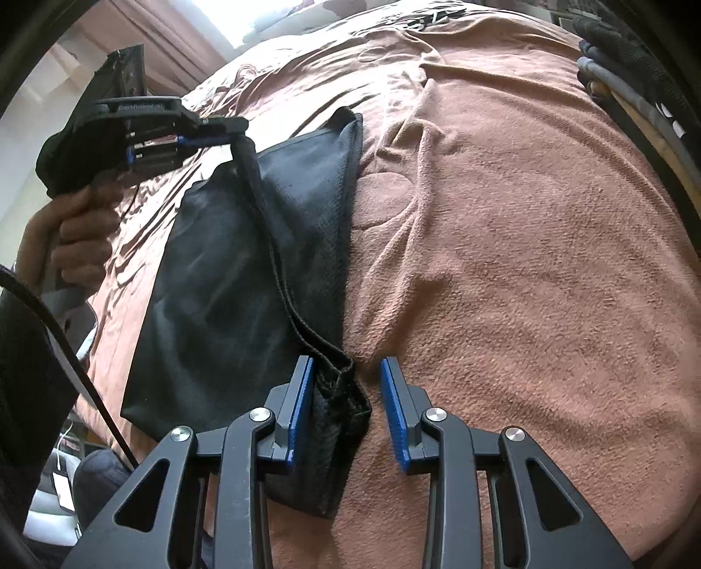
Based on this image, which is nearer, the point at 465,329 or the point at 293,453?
the point at 293,453

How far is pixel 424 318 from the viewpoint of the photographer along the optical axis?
0.370ft

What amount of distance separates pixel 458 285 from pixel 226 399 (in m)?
0.134

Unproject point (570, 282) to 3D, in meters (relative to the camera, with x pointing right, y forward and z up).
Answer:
(0.097, 0.088, 0.005)

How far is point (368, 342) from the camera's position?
120 millimetres

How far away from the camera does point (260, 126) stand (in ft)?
1.088

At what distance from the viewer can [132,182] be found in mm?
126

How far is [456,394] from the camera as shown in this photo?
94mm

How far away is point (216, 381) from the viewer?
140mm

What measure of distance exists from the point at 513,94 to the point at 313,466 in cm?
29.1

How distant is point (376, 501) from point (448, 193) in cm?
15.4

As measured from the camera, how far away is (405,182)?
0.498 feet

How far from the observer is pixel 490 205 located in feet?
0.391

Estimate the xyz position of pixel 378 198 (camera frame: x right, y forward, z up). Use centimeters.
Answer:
(1.8, 15.4, 5.8)

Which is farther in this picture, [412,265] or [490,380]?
[412,265]

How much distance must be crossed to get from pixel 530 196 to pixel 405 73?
0.802 ft

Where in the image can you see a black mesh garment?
(244, 279)

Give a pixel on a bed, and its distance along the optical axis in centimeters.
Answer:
(504, 245), 10.9 centimeters

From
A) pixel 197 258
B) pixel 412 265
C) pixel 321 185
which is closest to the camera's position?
pixel 412 265
